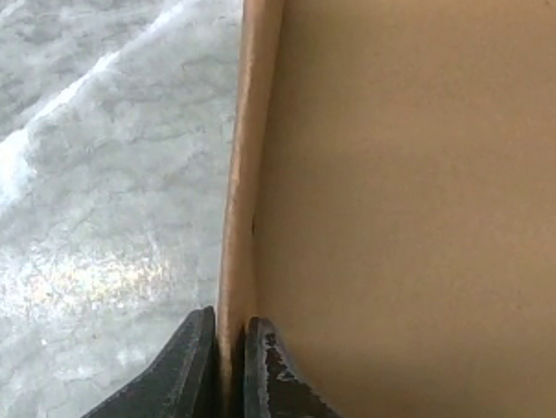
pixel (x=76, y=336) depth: 184 millimeters
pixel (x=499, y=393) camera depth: 188 millimeters
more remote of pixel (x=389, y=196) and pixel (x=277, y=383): pixel (x=389, y=196)
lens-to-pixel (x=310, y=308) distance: 189 millimeters
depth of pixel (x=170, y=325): 187 millimeters
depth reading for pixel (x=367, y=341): 188 millimeters
